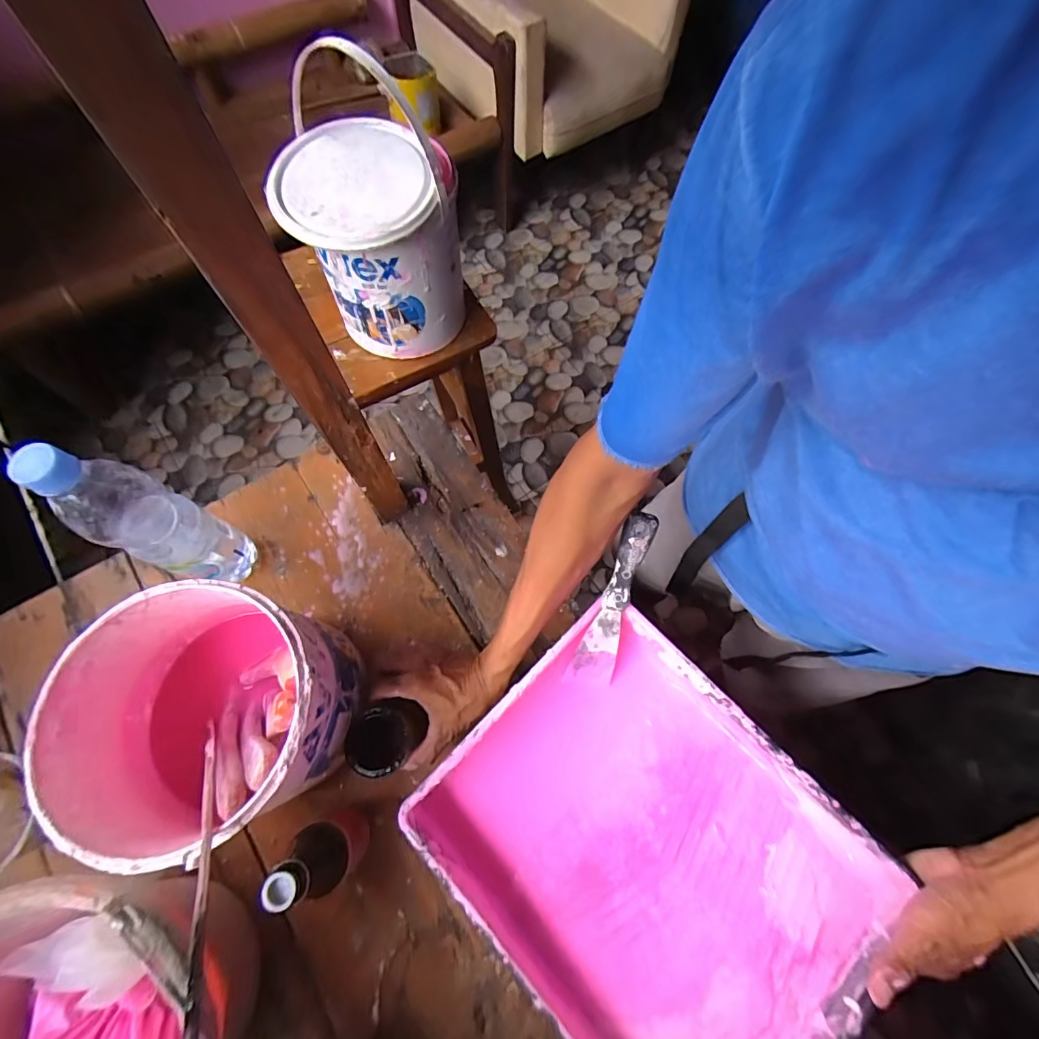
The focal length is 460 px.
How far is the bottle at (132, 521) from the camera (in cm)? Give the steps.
Endpoints: (7, 459), (256, 562)
Actual size ~ 24.5 cm
Size in the image = sqrt((256 - 7)**2 + (562 - 459)**2) = 269 px
Depth = focal length * actual size / size in the image = 460 * 24.5 / 269 = 41.9 cm
